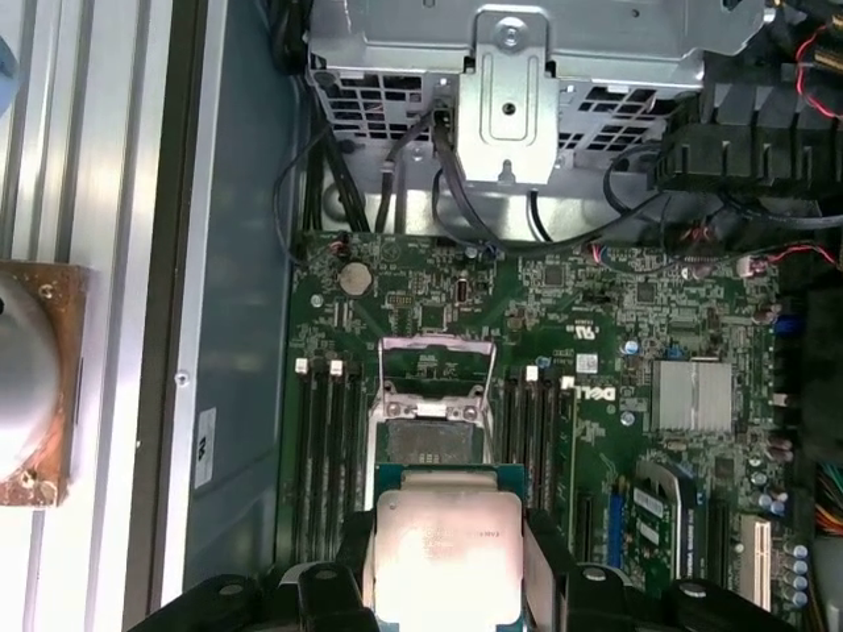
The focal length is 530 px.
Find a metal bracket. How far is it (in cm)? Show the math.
Pixel: (507, 111)
Edge pixels: (458, 94), (558, 100)
Apparent size = √((558 − 458)² + (100 − 94)²) = 100 px
True size ≈ 4.8 cm
Distance = focal length × true size / apparent size = 530 × 4.8 / 100 = 25.4 cm
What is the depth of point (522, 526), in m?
0.151
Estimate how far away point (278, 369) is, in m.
0.314
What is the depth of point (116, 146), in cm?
35.5
